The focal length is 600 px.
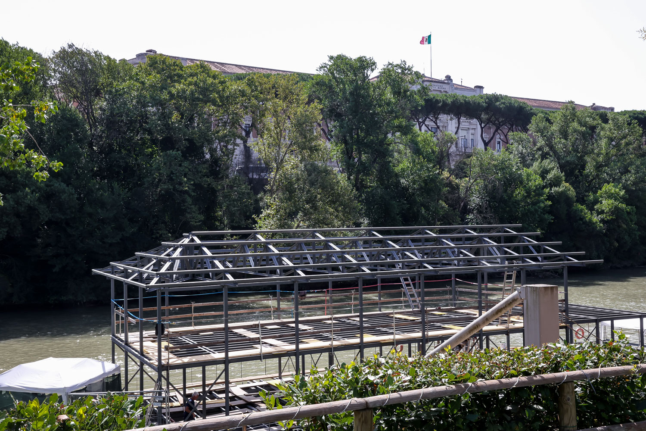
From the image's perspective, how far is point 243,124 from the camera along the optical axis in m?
44.5

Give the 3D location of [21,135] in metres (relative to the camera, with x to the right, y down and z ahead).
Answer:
(-14.44, -3.80, 28.77)

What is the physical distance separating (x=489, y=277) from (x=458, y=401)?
44.0 m

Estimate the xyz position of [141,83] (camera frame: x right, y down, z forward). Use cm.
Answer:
(-1165, -844, 3856)

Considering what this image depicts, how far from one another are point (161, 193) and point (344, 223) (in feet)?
37.6

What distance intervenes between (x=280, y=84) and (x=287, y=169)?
7.88 metres

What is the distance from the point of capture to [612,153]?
180 feet

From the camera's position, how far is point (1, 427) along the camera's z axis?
12.7 ft

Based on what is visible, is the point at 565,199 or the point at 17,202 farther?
the point at 565,199

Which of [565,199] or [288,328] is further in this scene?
[565,199]

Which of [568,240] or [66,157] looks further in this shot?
[568,240]

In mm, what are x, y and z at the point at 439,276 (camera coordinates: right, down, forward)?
(8189, 4284, 42250)

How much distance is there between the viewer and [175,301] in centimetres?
3778

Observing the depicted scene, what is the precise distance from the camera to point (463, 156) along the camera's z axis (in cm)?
5750

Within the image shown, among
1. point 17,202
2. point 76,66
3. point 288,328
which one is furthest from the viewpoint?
point 76,66

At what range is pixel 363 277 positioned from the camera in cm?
1472

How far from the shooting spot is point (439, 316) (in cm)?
1892

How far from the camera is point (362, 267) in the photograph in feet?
50.4

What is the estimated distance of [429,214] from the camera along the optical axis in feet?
147

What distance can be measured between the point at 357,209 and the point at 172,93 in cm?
1397

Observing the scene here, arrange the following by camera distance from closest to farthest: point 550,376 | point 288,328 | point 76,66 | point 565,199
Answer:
1. point 550,376
2. point 288,328
3. point 76,66
4. point 565,199

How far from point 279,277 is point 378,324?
3.96 metres

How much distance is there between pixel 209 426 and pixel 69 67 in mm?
38456
